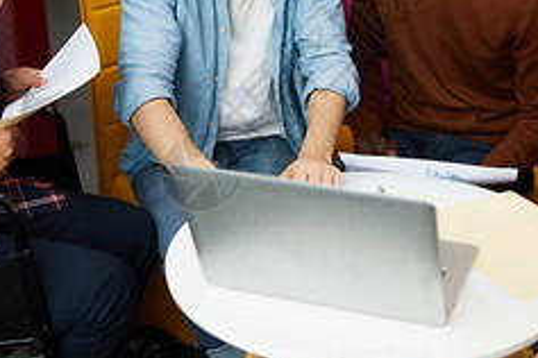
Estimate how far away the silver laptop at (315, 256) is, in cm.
122.6
